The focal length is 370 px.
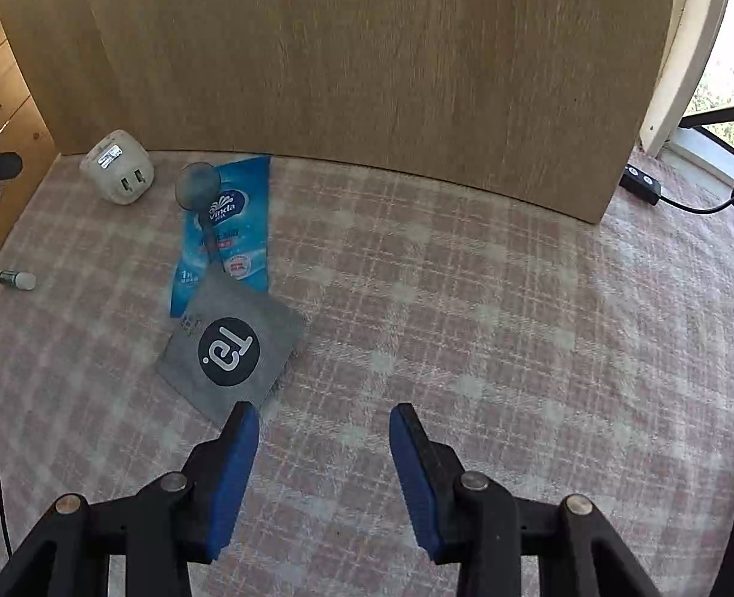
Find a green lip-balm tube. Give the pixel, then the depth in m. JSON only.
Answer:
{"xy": [16, 279], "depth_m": 0.217}

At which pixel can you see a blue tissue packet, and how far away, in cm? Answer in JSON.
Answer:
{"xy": [225, 226], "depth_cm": 22.3}

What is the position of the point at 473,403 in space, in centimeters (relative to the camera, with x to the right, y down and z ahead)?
(5.3, 5.1, 17.2)

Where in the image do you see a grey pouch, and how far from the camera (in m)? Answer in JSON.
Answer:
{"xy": [235, 350], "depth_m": 0.183}

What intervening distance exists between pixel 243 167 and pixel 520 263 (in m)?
0.198

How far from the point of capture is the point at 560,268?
0.199 metres

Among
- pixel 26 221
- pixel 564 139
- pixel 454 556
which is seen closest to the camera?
pixel 454 556

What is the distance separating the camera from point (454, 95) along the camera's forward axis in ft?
0.588

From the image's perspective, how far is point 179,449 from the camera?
0.558ft

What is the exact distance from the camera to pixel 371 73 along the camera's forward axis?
0.597 feet

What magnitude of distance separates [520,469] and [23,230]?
483mm

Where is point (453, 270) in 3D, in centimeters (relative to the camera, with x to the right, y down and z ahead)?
(4.9, -1.6, 20.4)

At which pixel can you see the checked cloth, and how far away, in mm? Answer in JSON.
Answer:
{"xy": [472, 336], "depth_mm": 187}

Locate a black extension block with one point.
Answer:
(641,185)

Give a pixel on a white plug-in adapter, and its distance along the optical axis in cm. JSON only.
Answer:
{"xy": [118, 168], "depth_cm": 22.1}

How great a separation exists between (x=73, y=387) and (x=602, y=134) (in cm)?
36.6

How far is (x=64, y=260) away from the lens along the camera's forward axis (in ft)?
0.774

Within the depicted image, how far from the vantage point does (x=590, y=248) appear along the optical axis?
20.3 centimetres

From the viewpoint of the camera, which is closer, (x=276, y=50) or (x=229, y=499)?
(x=229, y=499)

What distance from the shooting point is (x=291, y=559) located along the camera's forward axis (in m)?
0.145

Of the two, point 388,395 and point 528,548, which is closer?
point 528,548

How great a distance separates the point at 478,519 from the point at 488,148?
0.640ft

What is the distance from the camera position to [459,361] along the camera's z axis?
7.16 inches
